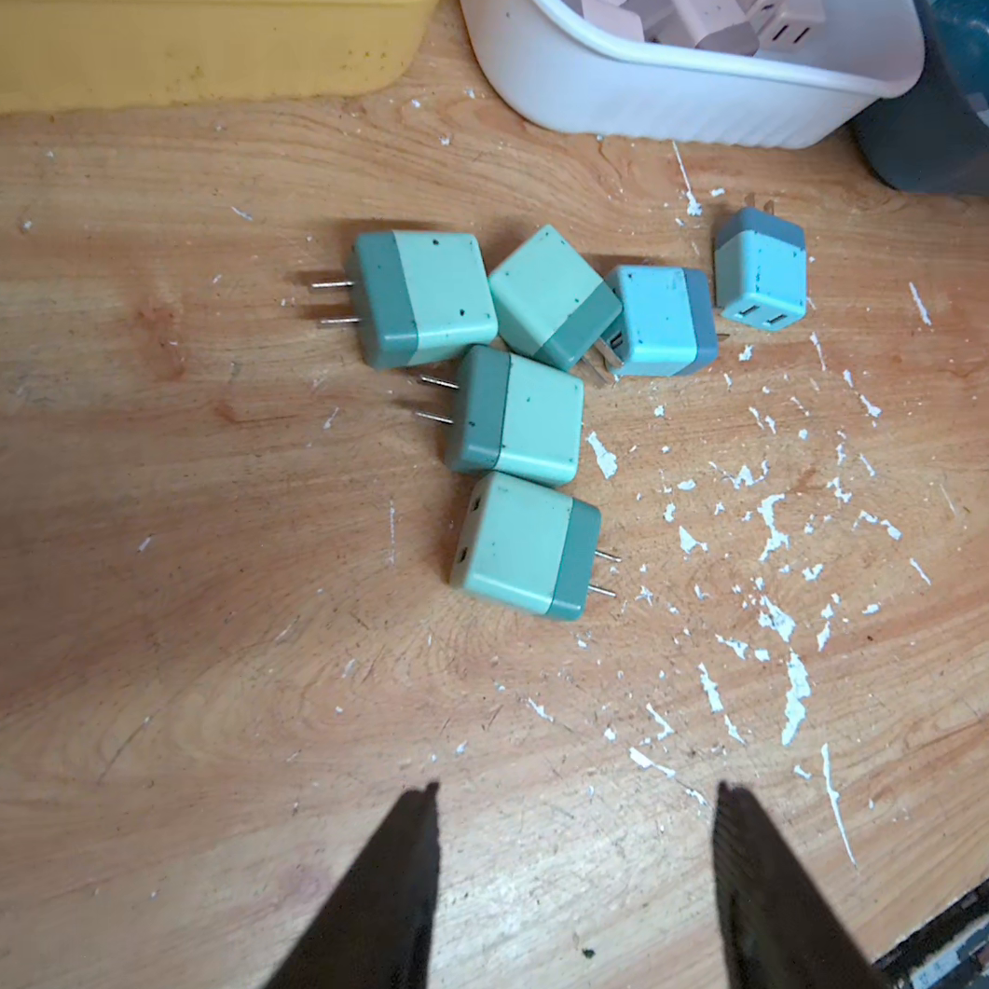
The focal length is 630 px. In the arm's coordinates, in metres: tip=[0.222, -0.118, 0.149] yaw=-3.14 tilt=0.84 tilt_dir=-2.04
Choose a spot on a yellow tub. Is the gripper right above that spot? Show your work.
Yellow tub: pixel (200, 7)
Where the gripper would land: (390, 717)
Error right in the picture ≈ -0.076 m
Error up in the picture ≈ 0.184 m
Picture right, in the arm's axes = (cos(yaw), sin(yaw)) = (cos(-3.14), sin(-3.14)) = (-1.000, -0.002)
Picture up, in the arm's axes = (-sin(yaw), cos(yaw)) = (0.002, -1.000)
Move = error right × picture right + error up × picture up = -0.076 × (-1.000, -0.002) + 0.184 × (0.002, -1.000) = (0.076, -0.184) m
Goal = tip + move = (0.222, -0.118) + (0.076, -0.184) = (0.298, -0.302) m
Length of the move = √(0.076² + (-0.184)²) = 0.199 m
Lined up (within 0.02 m)? 0.199 ≥ 0.02, so no
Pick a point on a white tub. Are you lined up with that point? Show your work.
White tub: pixel (586, 81)
Where the gripper would land: (390, 717)
Error right in the picture ≈ 0.052 m
Error up in the picture ≈ 0.226 m
Picture right, in the arm's axes = (cos(yaw), sin(yaw)) = (cos(-3.14), sin(-3.14)) = (-1.000, -0.002)
Picture up, in the arm's axes = (-sin(yaw), cos(yaw)) = (0.002, -1.000)
Move = error right × picture right + error up × picture up = 0.052 × (-1.000, -0.002) + 0.226 × (0.002, -1.000) = (-0.052, -0.226) m
Goal = tip + move = (0.222, -0.118) + (-0.052, -0.226) = (0.170, -0.344) m
Length of the move = √((-0.052)² + (-0.226)²) = 0.232 m
Lined up (within 0.02 m)? 0.232 ≥ 0.02, so no
